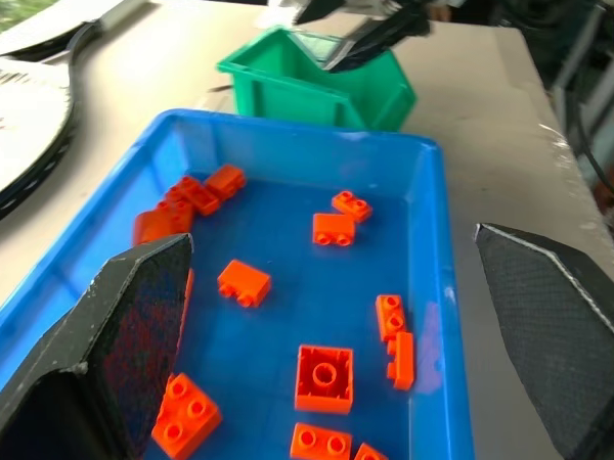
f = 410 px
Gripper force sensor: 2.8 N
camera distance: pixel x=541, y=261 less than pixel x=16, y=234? Yep.
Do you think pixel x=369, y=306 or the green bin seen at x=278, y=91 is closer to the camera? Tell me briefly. Of pixel x=369, y=306 and the green bin seen at x=278, y=91, nearest the camera position is pixel x=369, y=306.
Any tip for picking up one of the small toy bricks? Grip opposite flat sides, gently.
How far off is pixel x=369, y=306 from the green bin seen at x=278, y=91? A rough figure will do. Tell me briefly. Measured in 3D, the distance from the green bin seen at x=278, y=91 to pixel x=369, y=306 is 0.20m.
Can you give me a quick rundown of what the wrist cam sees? A blue tray holds a scattering of orange-red toy bricks, some upright and some tipped over. A green bin sits on the table just past the tray, with a dark gripper-like part above it. The camera's own dark gripper fingers show at the left and right edges.
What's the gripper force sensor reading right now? The gripper force sensor reads 2.8 N.
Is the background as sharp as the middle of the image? No, it's blurrier.
